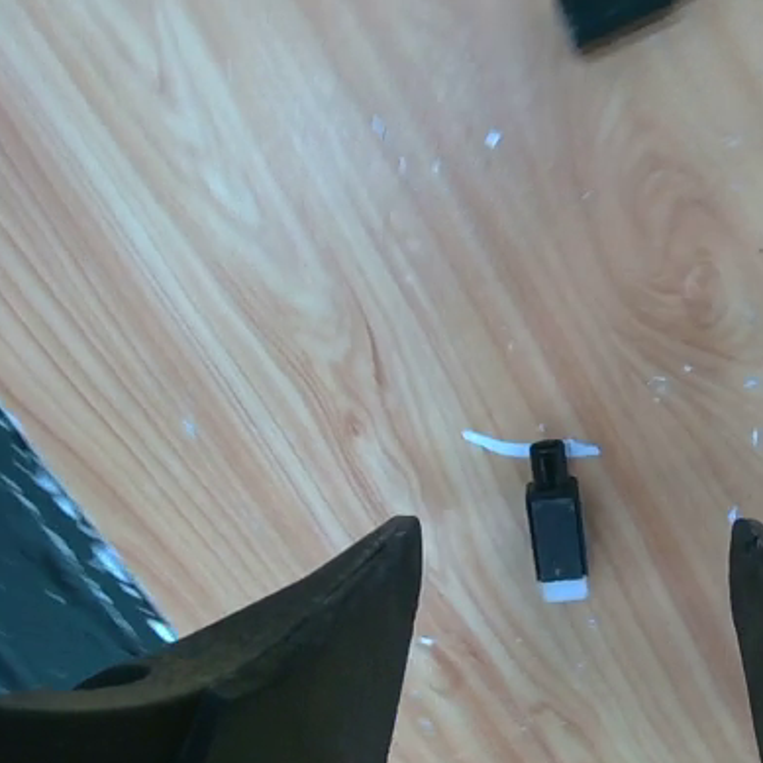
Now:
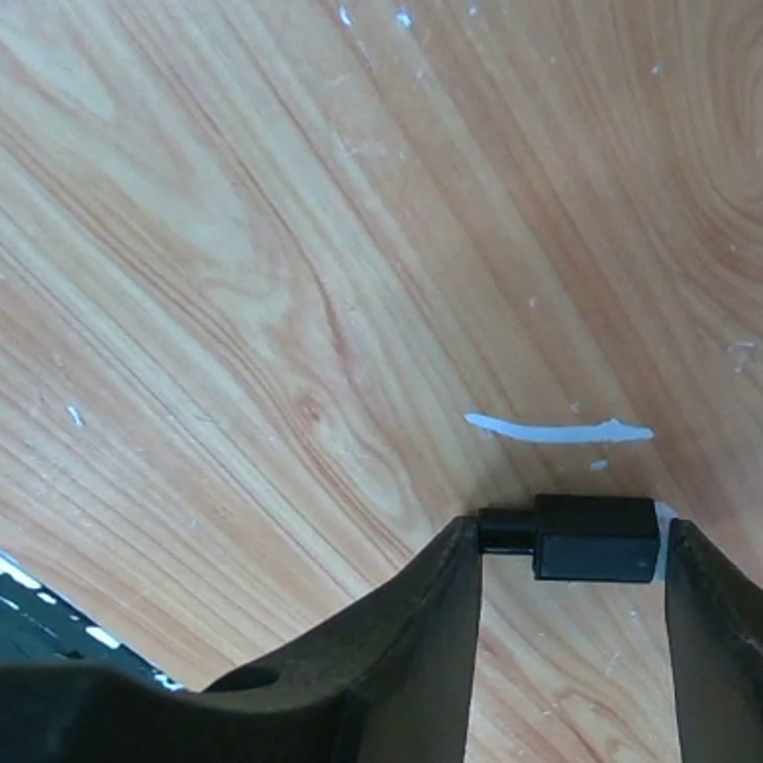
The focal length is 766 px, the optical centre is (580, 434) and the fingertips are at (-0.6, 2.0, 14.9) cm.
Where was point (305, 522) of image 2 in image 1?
[337, 522]
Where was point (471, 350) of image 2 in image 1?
[468, 381]
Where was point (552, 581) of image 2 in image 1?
[526, 583]
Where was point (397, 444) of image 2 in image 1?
[412, 455]
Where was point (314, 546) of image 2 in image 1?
[341, 542]
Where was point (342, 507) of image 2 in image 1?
[366, 508]
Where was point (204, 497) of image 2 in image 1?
[267, 498]
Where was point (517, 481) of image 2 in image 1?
[499, 489]
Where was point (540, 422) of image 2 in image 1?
[516, 439]
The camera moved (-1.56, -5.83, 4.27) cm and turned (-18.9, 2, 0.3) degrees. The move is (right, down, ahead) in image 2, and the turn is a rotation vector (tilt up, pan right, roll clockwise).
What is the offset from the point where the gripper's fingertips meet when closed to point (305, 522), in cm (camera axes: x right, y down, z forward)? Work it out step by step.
In image 1: (337, 522)
Lens distortion: small
Without the rotation = (337, 522) rotated by (18.9, -2, -0.3) degrees = (302, 267)
Shift in y = 267 - 522 = -255 px
Pixels from centre = 267 - 434 = -167 px
Depth = (focal length · move down - pixels from centre · move ahead) / shift = (766 · (-5.83) - (-167) · 4.27) / (-255) = (-4465.78 - (-713.09)) / (-255) = -3752.69 / (-255) = 14.7 cm
Right of the camera = (x - centre x) · depth / focal length = (305 - 580) · 14.7 / 766 = -5.3 cm
Down from the camera = (y - centre y) · depth / focal length = (522 - 434) · 14.7 / 766 = 1.7 cm
Offset = (right, down, depth) - fingertips = (-5.3, 1.7, 14.7) - (-0.6, 2.0, 14.9) = (-4.7, -0.3, -0.2) cm
Is that point where the fingertips would close? maybe
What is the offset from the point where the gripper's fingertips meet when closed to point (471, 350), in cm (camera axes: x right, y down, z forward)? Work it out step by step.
In image 1: (468, 381)
Lens distortion: small
Without the rotation = (468, 381) rotated by (18.9, -2, -0.3) degrees = (429, 111)
Shift in y = 111 - 350 = -239 px
Pixels from centre = 111 - 434 = -323 px
Depth = (focal length · move down - pixels from centre · move ahead) / shift = (766 · (-5.83) - (-323) · 4.27) / (-239) = (-4465.78 - (-1379.21)) / (-239) = -3086.57 / (-239) = 12.9 cm
Right of the camera = (x - centre x) · depth / focal length = (471 - 580) · 12.9 / 766 = -1.8 cm
Down from the camera = (y - centre y) · depth / focal length = (350 - 434) · 12.9 / 766 = -1.4 cm
Offset = (right, down, depth) - fingertips = (-1.8, -1.4, 12.9) - (-0.6, 2.0, 14.9) = (-1.2, -3.4, -2.0) cm
Is that point where the fingertips would close? no
